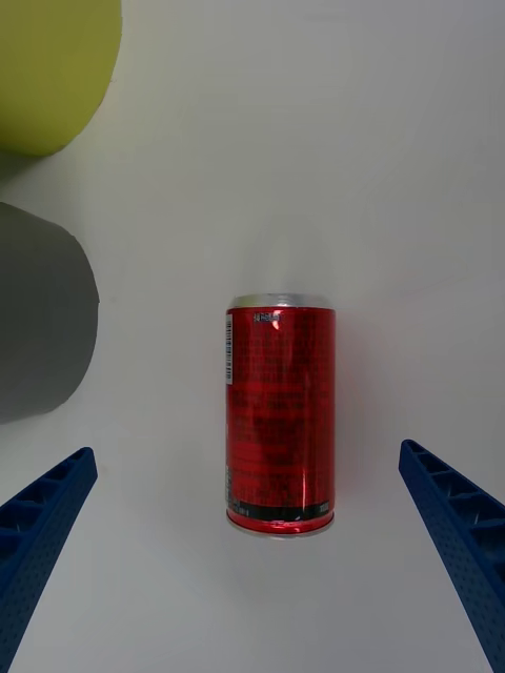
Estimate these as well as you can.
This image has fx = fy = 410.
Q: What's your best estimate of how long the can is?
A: about 10.1 centimetres
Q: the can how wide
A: about 4.9 centimetres
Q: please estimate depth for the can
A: about 17.4 centimetres
